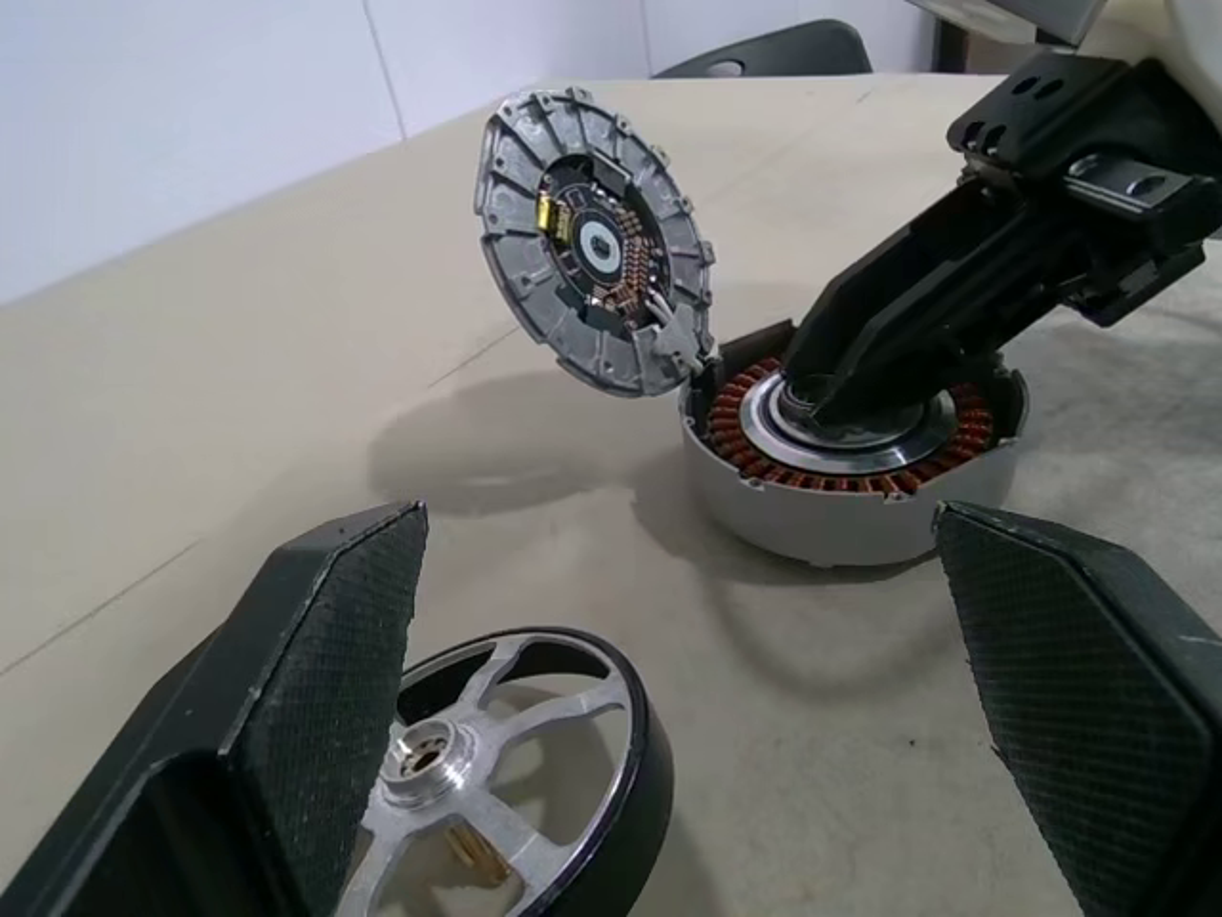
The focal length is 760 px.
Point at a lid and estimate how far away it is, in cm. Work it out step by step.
Pixel: (596, 253)
Edge pixels: (519, 93), (668, 391)
Apparent span = √((668 − 519)² + (391 − 93)²) = 333 px
Physical span ≈ 9.2 cm
Distance from the camera = focal length × physical span ÷ apparent span = 760 × 9.2 ÷ 333 = 21.0 cm
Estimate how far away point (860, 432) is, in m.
0.200
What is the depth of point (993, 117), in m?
0.179
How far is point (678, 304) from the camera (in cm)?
22.6
